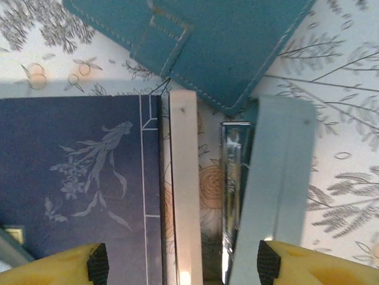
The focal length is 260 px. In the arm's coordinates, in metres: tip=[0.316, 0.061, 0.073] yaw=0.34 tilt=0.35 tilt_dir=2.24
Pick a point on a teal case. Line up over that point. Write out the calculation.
Teal case: at (210, 39)
Going straight down, the gripper lands at: (187, 233)
Gap right in the picture: about 0.011 m
Gap up in the picture: about 0.092 m
Picture right, in the arm's axes = (cos(yaw), sin(yaw)) = (cos(0.34), sin(0.34)) = (0.943, 0.333)
Picture up, in the arm's axes = (-sin(yaw), cos(yaw)) = (-0.333, 0.943)
Move = gap right * picture right + gap up * picture up = 0.011 * (0.943, 0.333) + 0.092 * (-0.333, 0.943) = (-0.020, 0.090) m
Target = tip + move = (0.316, 0.061) + (-0.020, 0.090) = (0.296, 0.151) m
Length of the move = sqrt((-0.020)^2 + 0.090^2) = 0.092 m
Lined up before the move (within 0.02 m)? 0.092 >= 0.02, so no
